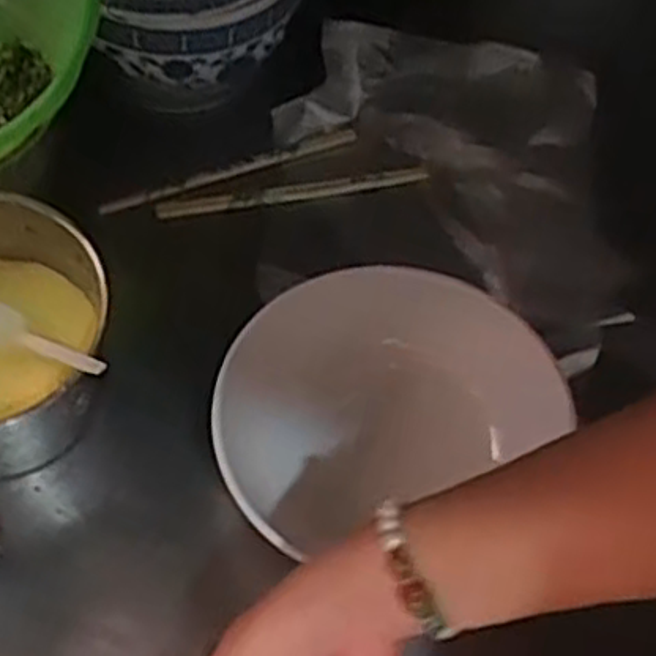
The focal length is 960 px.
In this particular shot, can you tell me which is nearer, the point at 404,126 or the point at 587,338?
the point at 587,338

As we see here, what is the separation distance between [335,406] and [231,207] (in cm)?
17.7

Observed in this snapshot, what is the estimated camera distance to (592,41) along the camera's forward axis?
1.096 metres

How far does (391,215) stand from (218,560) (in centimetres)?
27.3

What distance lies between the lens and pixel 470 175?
70.3 centimetres

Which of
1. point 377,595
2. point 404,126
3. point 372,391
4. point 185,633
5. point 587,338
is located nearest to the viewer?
point 377,595

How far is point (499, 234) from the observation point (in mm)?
681

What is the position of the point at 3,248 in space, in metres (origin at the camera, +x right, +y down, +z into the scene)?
(-0.203, -0.050, 0.601)

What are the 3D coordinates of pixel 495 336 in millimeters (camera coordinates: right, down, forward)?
(95, 6, 557)

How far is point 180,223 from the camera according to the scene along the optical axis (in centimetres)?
66.9

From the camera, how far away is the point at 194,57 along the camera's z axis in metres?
0.653

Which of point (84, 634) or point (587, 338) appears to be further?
point (587, 338)

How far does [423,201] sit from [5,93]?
0.946ft

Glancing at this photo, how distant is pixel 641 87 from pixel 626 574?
1.030 meters

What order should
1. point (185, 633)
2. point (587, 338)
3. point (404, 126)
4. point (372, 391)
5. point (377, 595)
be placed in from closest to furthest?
point (377, 595) → point (185, 633) → point (372, 391) → point (587, 338) → point (404, 126)

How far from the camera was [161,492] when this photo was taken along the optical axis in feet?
1.904

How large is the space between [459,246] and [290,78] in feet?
0.560

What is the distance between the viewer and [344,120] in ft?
2.378

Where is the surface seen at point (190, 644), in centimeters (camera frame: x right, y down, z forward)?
(-7.6, 17.5, 51.6)

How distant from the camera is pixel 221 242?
2.178 feet

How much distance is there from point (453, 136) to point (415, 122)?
0.030m

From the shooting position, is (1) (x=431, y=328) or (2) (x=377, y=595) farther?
(1) (x=431, y=328)

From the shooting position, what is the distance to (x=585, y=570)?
0.374m
